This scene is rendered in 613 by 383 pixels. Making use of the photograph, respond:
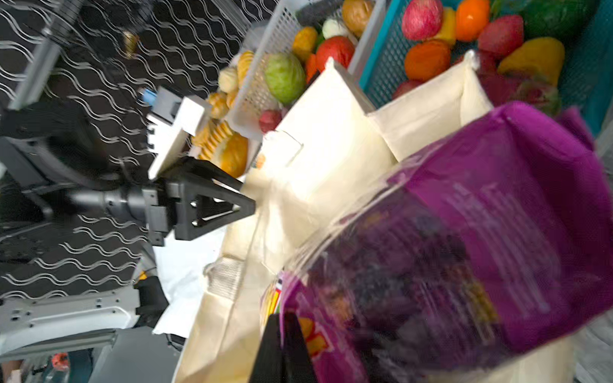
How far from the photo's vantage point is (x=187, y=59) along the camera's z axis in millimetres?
723

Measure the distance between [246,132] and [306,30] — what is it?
0.26 meters

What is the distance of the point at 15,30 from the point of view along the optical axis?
1.426ft

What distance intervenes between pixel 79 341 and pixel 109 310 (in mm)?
409

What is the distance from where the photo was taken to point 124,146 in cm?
64.6

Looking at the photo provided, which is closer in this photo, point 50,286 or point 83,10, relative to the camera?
point 83,10

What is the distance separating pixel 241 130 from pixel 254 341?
0.37 metres

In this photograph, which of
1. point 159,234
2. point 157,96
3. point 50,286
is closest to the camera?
point 157,96

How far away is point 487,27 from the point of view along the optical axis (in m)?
0.39

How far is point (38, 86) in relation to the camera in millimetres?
467

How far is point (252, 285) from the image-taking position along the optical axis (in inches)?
11.46

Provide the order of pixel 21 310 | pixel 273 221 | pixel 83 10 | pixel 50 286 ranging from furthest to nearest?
pixel 50 286 > pixel 83 10 > pixel 21 310 > pixel 273 221

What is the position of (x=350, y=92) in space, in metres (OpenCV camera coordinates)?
(0.033, -0.074, 0.203)

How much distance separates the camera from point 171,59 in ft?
2.26

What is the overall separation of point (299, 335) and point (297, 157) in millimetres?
207

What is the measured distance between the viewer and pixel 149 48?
63.7cm

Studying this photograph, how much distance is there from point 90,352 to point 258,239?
853 millimetres

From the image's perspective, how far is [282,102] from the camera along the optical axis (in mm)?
556

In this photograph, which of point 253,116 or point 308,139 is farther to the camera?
point 253,116

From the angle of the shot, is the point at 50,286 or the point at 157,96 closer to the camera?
the point at 157,96

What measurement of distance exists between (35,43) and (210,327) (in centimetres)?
65.0

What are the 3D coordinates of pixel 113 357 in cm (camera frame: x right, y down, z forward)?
(-55.9, 45.0, 69.1)

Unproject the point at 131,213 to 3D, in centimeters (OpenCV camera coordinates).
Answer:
(-18.7, 2.2, 25.4)
